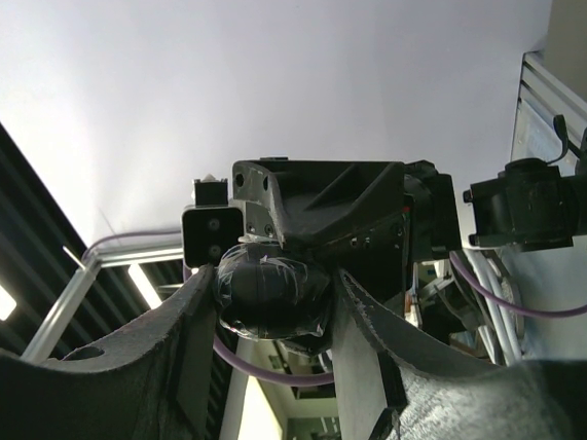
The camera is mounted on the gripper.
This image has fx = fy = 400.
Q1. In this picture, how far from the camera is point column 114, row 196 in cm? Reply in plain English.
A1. 83.2 cm or so.

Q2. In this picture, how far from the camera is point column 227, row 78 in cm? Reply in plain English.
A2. 65.5 cm or so.

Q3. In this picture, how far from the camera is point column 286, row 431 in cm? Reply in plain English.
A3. 496.6 cm or so.

